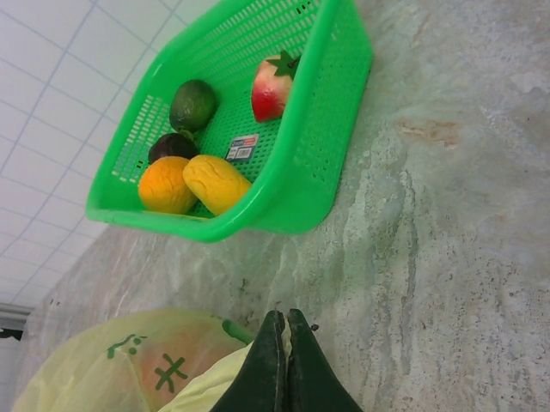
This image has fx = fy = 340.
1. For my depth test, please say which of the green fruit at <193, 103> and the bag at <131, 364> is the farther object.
the green fruit
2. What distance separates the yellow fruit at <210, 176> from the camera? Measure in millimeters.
approximately 327 millimeters
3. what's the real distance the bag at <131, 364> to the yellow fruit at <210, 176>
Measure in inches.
approximately 7.5 inches
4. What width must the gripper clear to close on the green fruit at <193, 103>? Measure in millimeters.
approximately 61 millimeters
